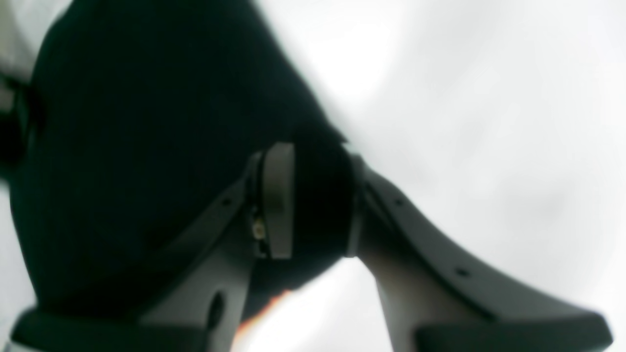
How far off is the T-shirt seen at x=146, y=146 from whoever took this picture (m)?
about 0.170 m
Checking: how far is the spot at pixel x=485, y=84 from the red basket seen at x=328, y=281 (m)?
I can't spot any red basket.
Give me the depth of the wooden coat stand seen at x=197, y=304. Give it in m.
I can't tell, because I don't see any wooden coat stand.
